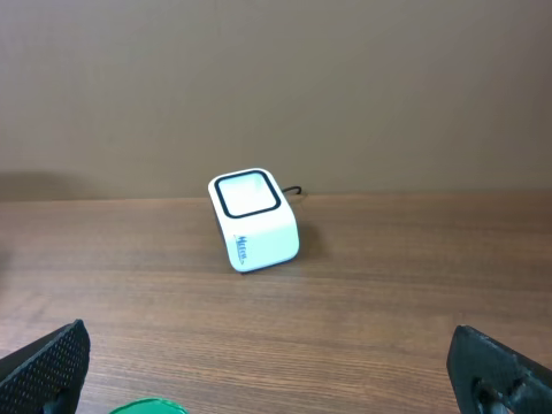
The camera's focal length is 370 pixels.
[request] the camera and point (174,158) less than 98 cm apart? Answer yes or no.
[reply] Yes.
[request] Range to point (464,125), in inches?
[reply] 21.3
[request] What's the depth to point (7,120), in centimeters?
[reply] 69.0
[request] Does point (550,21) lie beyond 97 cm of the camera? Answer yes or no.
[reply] No.
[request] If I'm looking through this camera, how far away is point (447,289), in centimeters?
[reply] 38.4
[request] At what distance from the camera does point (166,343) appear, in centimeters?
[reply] 35.7
